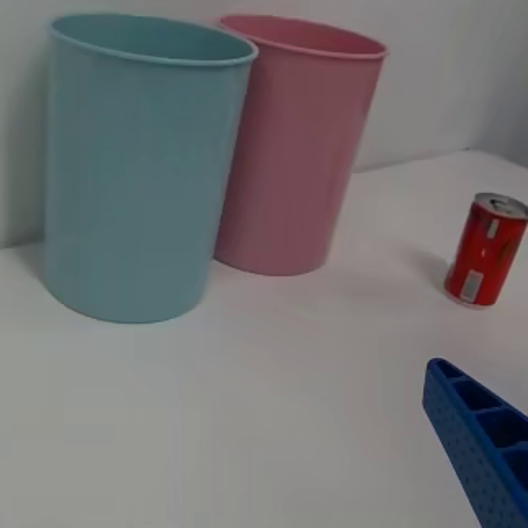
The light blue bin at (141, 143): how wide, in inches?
About 5.5 inches, judging by the image.
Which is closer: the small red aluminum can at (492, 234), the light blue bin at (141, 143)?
The light blue bin is the nearer one.
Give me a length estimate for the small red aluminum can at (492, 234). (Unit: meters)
Around 0.110 meters, longest side.
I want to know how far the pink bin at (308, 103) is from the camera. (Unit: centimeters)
Its depth is about 54.7 centimeters.
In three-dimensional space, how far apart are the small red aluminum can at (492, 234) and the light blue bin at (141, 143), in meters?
0.353 meters
